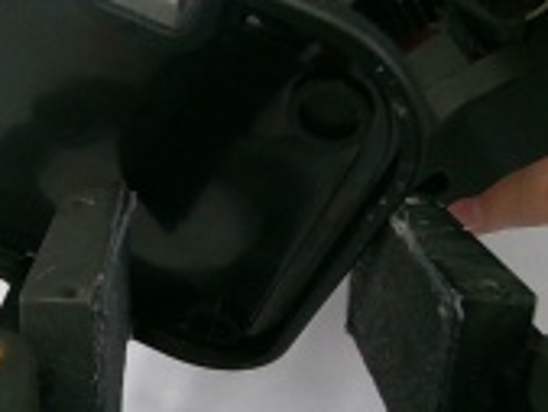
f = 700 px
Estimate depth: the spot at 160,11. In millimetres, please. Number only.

71

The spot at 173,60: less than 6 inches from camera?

Yes

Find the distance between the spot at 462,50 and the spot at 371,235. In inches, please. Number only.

2.3

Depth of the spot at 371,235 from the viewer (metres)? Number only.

0.085

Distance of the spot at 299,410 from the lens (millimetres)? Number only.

219

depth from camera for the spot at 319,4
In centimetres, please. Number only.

6.7

